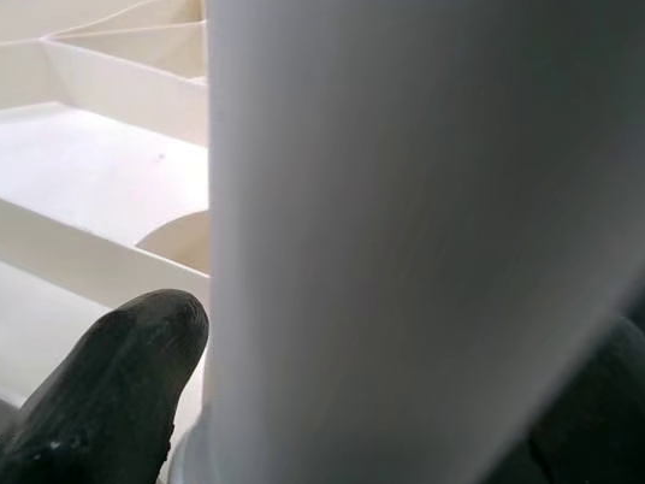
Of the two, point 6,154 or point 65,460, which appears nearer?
point 65,460

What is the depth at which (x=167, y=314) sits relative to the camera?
3.13 inches

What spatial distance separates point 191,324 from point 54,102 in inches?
9.17

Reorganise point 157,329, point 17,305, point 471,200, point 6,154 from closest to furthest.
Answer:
point 471,200, point 157,329, point 17,305, point 6,154

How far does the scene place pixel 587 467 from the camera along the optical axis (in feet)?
0.224

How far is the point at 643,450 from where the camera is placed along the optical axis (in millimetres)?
64

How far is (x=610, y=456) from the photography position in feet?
0.219

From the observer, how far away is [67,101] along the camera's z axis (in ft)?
0.849

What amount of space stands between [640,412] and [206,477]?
6.7 centimetres

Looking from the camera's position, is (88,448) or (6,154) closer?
(88,448)

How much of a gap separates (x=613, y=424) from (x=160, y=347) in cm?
6.5

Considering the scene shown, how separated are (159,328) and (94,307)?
91 mm

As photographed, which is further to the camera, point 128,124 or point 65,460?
point 128,124

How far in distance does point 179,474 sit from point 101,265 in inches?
3.36

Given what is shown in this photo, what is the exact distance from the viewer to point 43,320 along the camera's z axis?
144mm

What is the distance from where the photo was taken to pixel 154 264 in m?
0.144

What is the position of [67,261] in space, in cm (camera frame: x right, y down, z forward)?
(-8.6, 0.7, 15.8)

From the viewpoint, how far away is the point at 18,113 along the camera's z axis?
0.249 metres

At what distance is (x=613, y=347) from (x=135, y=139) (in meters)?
0.231

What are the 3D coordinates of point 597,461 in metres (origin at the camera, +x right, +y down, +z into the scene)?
(0.038, 0.030, 0.068)

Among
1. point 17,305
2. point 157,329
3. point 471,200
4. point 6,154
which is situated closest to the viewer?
point 471,200

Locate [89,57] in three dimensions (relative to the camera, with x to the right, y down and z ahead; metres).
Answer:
(-0.123, -0.097, 0.250)

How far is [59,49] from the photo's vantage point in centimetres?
25.3
